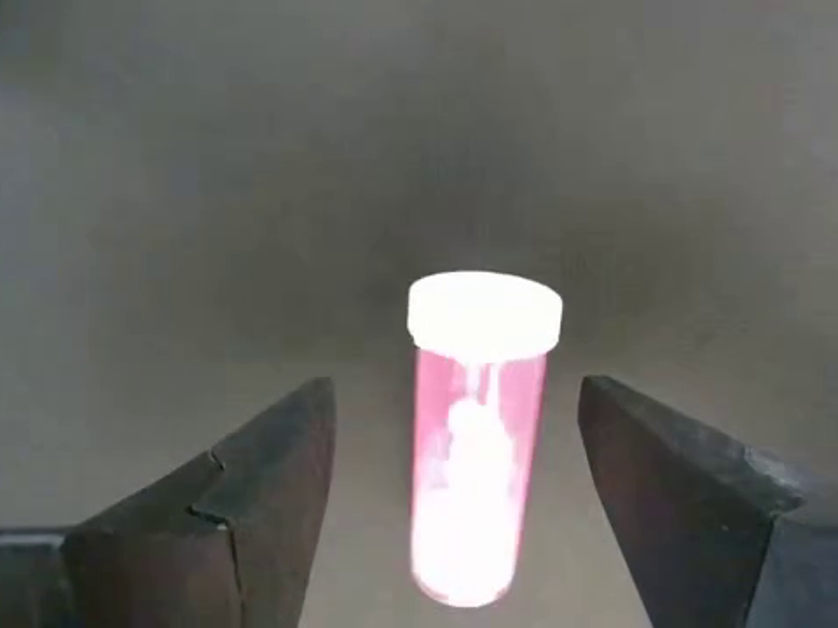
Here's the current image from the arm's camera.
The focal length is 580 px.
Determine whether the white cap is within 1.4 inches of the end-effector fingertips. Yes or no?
yes

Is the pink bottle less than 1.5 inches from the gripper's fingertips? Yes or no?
yes

